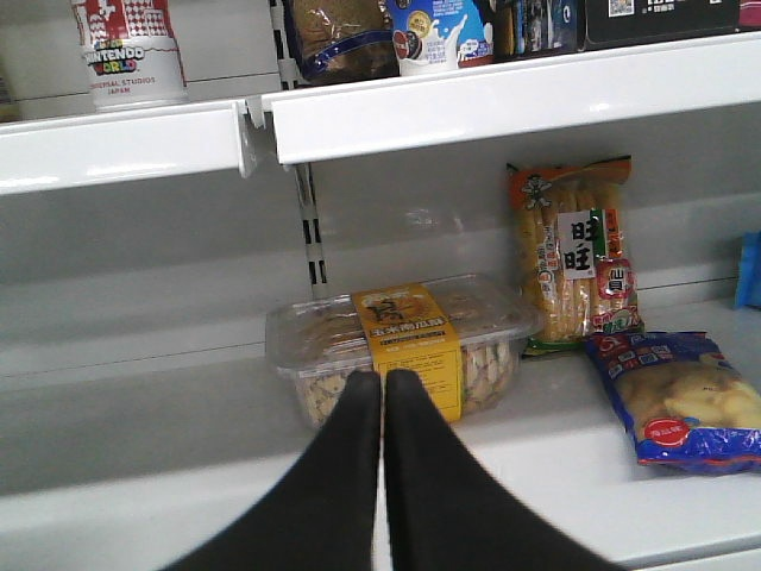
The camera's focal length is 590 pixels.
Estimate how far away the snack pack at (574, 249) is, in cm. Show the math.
True size ≈ 18.1 cm
Endpoints: (568, 168), (582, 339)
Size in pixels = √((582 - 568)² + (339 - 168)²) = 172 px
Depth = focal length · true size / size in pixels = 590 · 18.1 / 172 = 62.1 cm
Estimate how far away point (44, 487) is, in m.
0.51
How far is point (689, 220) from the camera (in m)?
0.70
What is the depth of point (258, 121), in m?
0.29
